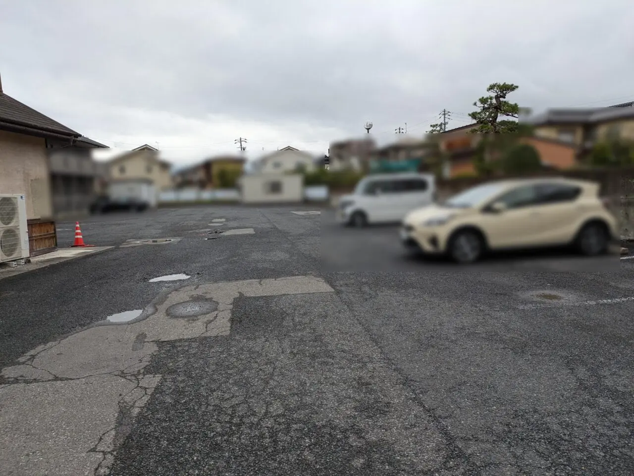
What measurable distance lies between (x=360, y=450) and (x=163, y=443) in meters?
1.67

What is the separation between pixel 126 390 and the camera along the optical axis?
4141 millimetres

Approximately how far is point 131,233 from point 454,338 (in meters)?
4.58

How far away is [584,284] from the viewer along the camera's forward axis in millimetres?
8109

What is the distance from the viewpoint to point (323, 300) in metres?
7.14

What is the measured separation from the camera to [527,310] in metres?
6.45

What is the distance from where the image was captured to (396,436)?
3.35 m

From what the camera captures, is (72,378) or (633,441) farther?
(72,378)

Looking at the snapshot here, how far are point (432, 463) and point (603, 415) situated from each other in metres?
1.84

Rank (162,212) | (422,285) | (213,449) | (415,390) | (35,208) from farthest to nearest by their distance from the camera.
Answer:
1. (422,285)
2. (415,390)
3. (213,449)
4. (35,208)
5. (162,212)

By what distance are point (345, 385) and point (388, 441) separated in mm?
961

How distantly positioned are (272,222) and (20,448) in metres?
3.44

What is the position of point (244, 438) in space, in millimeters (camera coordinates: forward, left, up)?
(3348, 628, -1737)

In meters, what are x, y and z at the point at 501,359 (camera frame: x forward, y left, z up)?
(4.72, -2.25, -1.48)

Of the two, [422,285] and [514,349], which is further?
[422,285]

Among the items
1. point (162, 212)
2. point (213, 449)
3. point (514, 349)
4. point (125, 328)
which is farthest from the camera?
point (125, 328)

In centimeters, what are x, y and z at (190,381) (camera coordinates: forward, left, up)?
(430, 140, -159)

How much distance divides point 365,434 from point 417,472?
56 cm

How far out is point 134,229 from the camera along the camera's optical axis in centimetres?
186

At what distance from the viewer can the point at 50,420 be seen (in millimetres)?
3617

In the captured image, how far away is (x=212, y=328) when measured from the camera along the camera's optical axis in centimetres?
595

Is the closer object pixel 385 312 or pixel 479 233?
pixel 479 233

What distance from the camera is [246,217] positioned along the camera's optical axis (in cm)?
122
